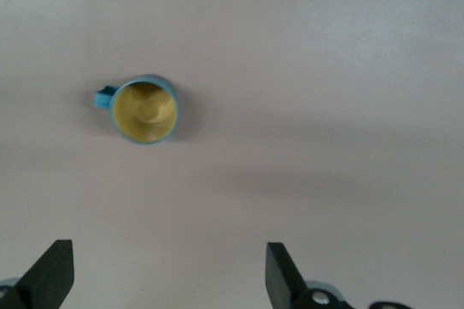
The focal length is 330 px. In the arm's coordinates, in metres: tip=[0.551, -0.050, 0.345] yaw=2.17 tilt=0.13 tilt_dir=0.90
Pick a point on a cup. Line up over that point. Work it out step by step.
Cup: pixel (142, 106)
Going straight down, the gripper lands at: (175, 127)
Gap right in the image ≈ -0.050 m
Gap up in the image ≈ 0.014 m
Image right, in the arm's axes = (cos(yaw), sin(yaw)) = (cos(2.17), sin(2.17)) = (-0.564, 0.826)
Image up, in the arm's axes = (-sin(yaw), cos(yaw)) = (-0.826, -0.564)
Move = gap right × image right + gap up × image up = -0.050 × (-0.564, 0.826) + 0.014 × (-0.826, -0.564) = (0.017, -0.049) m
Goal = tip + move = (0.551, -0.050) + (0.017, -0.049) = (0.568, -0.099) m
Distance to move = √(0.017² + (-0.049)²) = 0.052 m
Lined up before moving (within 0.02 m)? 0.052 ≥ 0.02, so no
